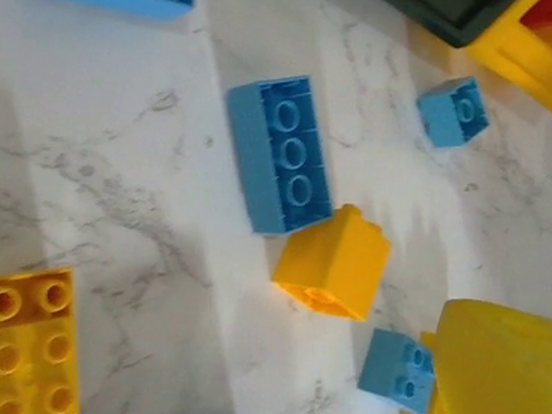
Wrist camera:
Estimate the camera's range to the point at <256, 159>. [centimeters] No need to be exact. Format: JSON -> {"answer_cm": 24}
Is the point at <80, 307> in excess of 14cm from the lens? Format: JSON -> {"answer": true}
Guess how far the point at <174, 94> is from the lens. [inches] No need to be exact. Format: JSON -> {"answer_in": 9}
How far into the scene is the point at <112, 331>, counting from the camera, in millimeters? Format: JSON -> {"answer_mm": 218}
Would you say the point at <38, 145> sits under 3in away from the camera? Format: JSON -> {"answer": false}
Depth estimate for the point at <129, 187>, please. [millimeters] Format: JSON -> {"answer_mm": 222}
